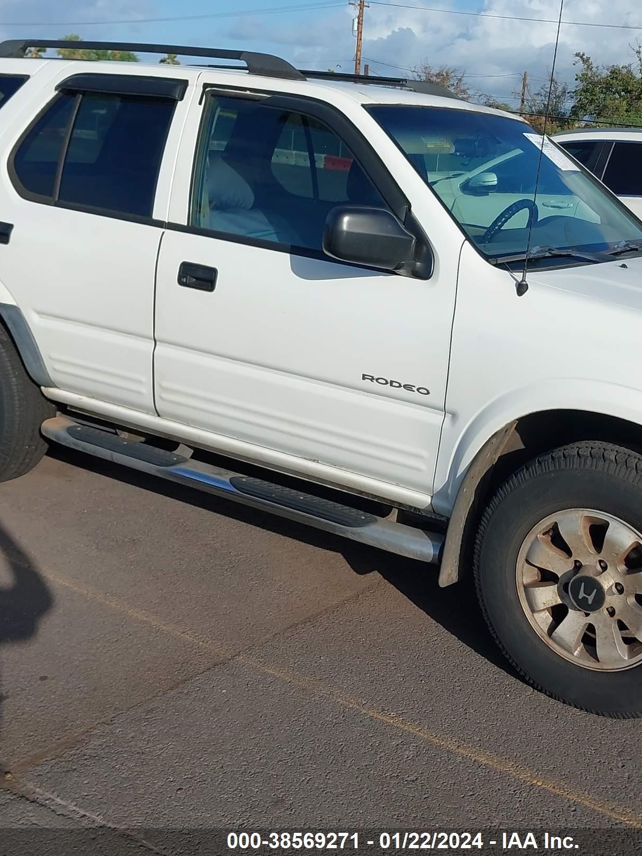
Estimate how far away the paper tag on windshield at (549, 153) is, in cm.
513.7
